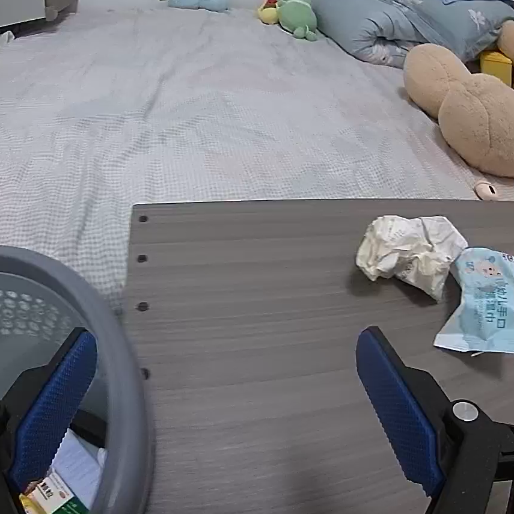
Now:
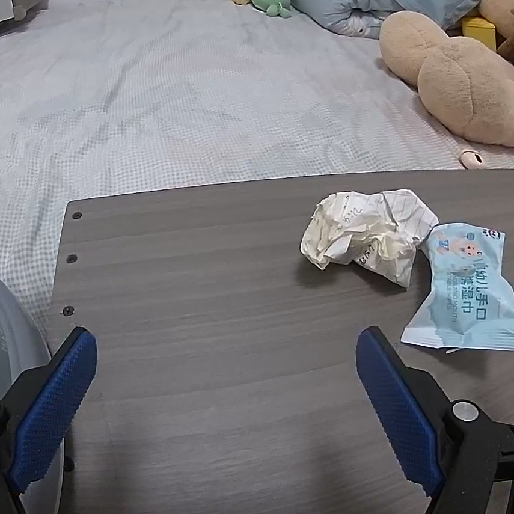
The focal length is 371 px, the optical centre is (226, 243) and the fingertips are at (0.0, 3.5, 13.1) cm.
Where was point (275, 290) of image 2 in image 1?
[331, 296]
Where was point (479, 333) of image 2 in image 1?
[500, 339]
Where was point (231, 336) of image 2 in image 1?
[296, 334]
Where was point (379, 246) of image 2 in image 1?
[419, 264]
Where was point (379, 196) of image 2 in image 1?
[418, 220]
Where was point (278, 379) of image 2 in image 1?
[336, 372]
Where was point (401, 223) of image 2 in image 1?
[437, 245]
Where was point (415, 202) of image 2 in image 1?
[449, 228]
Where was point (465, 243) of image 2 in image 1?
[487, 265]
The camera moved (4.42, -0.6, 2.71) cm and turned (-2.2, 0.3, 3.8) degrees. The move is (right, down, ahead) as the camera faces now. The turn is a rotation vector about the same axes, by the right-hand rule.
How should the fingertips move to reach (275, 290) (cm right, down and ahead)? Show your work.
Match in image 1: (331, 296)
Lens distortion: too large to triangulate
Depth ≈ 22.6 cm
Right of the camera = (x − centre x) × depth / focal length = (275 − 226) × 22.6 / 371 = 3.0 cm
Down from the camera = (y − centre y) × depth / focal length = (290 − 243) × 22.6 / 371 = 2.9 cm
From the fingertips = (right, down, depth) − fingertips = (3.0, 2.9, 22.6) − (0.0, 3.5, 13.1) = (3.0, -0.6, 9.5) cm
If I closed now, would that point be between the fingertips? no
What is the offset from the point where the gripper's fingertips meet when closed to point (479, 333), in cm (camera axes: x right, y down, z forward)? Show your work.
Match in image 1: (500, 339)
Lens distortion: too large to triangulate
Depth ≈ 17.0 cm
Right of the camera ≈ 14.4 cm
Down from the camera ≈ 5.1 cm
From the fingertips = (right, down, depth) − fingertips = (14.4, 5.1, 17.0) − (0.0, 3.5, 13.1) = (14.4, 1.6, 3.9) cm
If I closed now, would that point be between the fingertips? no
